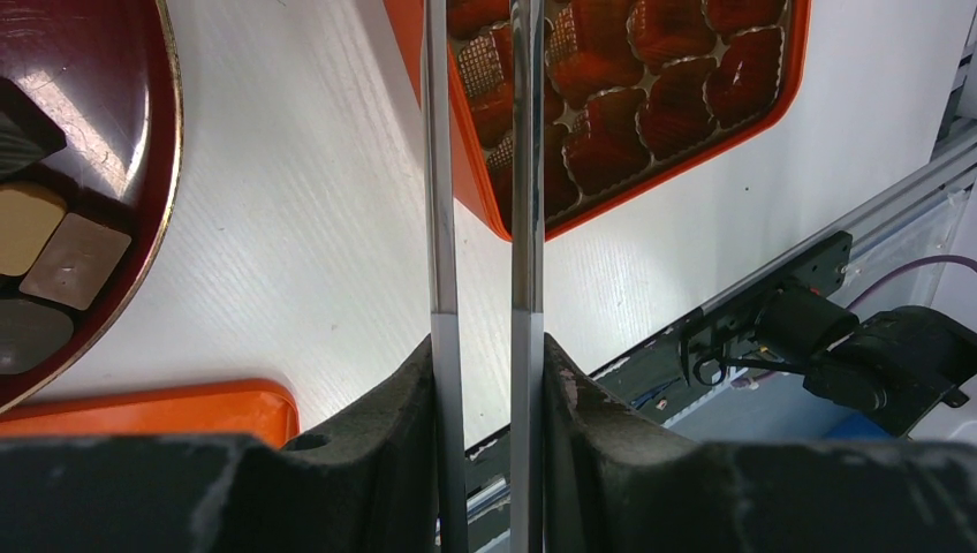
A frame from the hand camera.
- Relative to the gripper, how far over to the left or right is the orange box seen at (469, 144)?
- Left: 8 mm.
- What's the depth to the orange box seen at (469, 144)?
- 194 mm.
- How far should I advance the hand so its fingertips are level with the chocolate seen at (86, 247)?
- 45 mm.
- left/right distance from the fingertips to the red plate seen at (90, 52)
- Left: 137 mm.
- How far must the arm move sideways so the gripper is aligned with the chocolate seen at (86, 247)?
- Left: 150 mm.
- Would moving the gripper 200 mm in its pointing direction leave it still before the red plate seen at (90, 52)? (yes/no)
- No.
